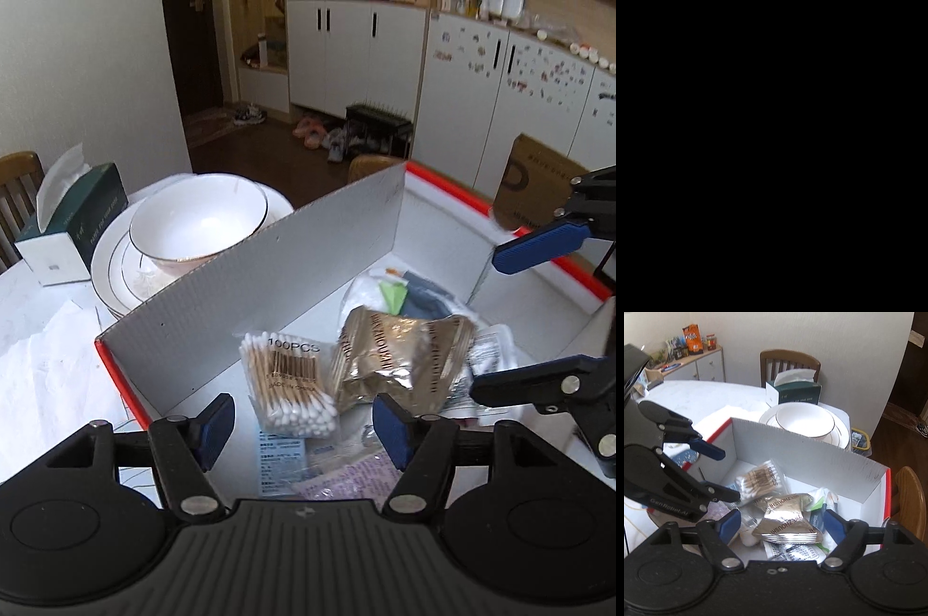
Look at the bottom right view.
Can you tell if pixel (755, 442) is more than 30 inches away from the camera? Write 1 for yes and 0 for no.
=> 0
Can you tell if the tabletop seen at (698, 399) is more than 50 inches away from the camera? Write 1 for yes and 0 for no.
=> 0
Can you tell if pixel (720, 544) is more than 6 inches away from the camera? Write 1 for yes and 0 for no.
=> 0
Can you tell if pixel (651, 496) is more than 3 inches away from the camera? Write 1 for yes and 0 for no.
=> 1
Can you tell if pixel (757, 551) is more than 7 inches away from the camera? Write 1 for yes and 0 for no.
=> 1
